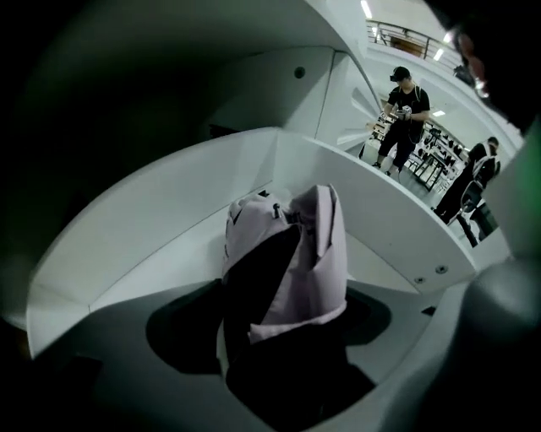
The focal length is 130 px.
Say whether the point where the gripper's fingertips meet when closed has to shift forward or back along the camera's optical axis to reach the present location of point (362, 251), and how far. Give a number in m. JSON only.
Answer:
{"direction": "forward", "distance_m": 0.026}

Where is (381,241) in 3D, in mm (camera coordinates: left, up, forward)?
(-133, -29, 124)

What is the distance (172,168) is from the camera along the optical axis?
3.54 inches

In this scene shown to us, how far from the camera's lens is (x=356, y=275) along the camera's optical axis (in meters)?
0.12

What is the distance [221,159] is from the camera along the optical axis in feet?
0.39

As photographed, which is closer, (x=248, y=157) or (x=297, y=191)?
(x=248, y=157)

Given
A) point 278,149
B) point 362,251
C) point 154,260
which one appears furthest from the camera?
point 278,149

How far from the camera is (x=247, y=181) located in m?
0.16

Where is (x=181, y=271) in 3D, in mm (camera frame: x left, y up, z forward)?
(88, -53, 105)

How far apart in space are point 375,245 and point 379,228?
1.02 inches

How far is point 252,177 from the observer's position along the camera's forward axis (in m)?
0.16

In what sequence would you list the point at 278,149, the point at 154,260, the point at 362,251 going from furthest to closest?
the point at 278,149 > the point at 362,251 > the point at 154,260

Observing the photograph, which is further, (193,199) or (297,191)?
(297,191)

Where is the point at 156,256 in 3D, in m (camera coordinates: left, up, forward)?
(0.124, -0.043, 0.109)

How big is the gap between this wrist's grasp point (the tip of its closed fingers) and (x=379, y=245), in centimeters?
12.7

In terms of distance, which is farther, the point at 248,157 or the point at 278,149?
the point at 278,149

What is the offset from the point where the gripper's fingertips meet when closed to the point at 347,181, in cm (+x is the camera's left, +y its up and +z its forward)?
(-7.6, 9.2, 1.5)

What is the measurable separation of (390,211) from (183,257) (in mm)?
221

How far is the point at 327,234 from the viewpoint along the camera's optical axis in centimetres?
7.2

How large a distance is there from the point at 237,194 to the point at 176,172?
7.6cm

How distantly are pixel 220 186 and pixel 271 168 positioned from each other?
80 millimetres

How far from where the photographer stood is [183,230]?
5.01 inches

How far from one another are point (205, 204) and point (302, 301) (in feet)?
0.43

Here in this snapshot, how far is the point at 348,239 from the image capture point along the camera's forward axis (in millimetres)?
146

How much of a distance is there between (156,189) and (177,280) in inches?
3.40

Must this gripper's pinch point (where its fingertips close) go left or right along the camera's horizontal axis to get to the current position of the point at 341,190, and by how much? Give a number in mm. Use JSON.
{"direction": "right", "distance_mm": 73}

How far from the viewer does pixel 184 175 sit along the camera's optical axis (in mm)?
101
